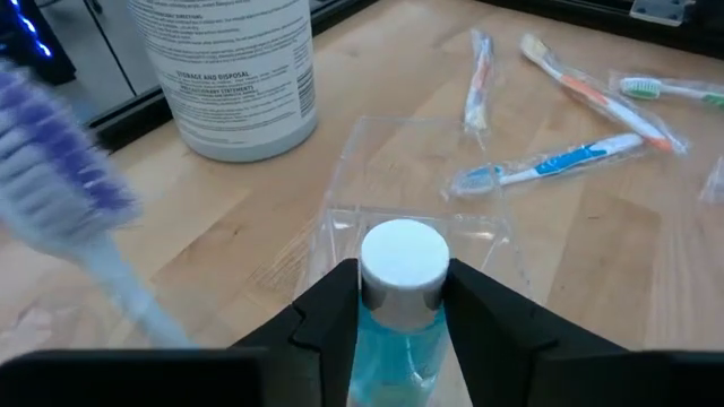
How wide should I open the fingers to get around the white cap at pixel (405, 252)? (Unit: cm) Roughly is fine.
Maybe 2 cm.
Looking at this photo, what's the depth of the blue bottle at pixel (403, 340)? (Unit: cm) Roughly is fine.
The blue bottle at pixel (403, 340) sits about 10 cm away.
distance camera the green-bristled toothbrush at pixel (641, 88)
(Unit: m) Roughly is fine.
Maybe 0.33 m.
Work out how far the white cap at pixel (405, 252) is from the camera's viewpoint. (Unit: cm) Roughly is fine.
10 cm.
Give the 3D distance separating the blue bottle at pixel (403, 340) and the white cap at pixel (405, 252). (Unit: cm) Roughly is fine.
Just about 3 cm.
